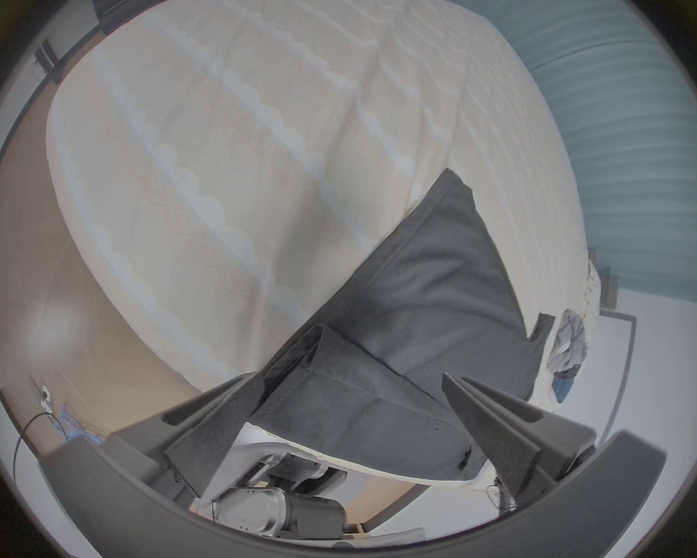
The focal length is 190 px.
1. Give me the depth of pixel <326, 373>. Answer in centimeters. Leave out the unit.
14.2
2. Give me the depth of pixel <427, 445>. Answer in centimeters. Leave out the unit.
20.9
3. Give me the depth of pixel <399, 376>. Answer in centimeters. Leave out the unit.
17.4
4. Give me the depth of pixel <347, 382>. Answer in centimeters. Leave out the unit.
14.8
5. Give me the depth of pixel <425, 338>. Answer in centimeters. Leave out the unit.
18.0
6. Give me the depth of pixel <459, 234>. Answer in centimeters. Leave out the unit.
18.4
